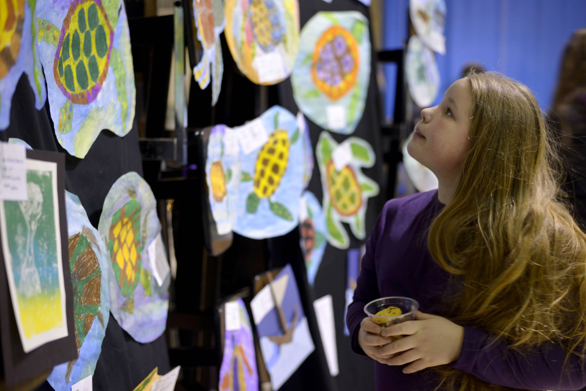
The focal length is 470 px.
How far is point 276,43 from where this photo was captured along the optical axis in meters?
1.56

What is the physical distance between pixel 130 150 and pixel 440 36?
7.18 feet

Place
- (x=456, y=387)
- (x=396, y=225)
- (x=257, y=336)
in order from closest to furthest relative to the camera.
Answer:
(x=456, y=387) → (x=396, y=225) → (x=257, y=336)

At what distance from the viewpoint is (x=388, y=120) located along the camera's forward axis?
4.28 meters

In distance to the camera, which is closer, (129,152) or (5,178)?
(5,178)

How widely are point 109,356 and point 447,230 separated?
0.71 m

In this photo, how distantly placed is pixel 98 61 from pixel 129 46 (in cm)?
13

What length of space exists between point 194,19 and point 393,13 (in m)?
3.53

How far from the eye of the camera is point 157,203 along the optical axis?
126 centimetres

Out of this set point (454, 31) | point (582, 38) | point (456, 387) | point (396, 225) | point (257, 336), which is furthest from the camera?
point (454, 31)

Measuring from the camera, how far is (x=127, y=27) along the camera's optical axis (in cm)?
104

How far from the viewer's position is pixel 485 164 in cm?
89

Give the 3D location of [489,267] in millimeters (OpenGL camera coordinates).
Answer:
(357, -131, -849)

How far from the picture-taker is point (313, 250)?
1.82m

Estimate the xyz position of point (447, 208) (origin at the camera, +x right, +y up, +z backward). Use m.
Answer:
(0.30, -0.03, -0.90)

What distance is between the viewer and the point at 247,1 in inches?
56.3

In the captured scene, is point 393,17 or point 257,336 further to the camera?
point 393,17

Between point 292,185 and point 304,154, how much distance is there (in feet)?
0.47

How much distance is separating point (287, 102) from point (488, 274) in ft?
3.32

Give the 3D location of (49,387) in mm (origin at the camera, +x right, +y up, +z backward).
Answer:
(-390, -307, -749)

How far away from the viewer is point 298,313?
1706 mm

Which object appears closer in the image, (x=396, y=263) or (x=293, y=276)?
(x=396, y=263)

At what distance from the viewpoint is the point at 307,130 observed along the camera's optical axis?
5.87ft
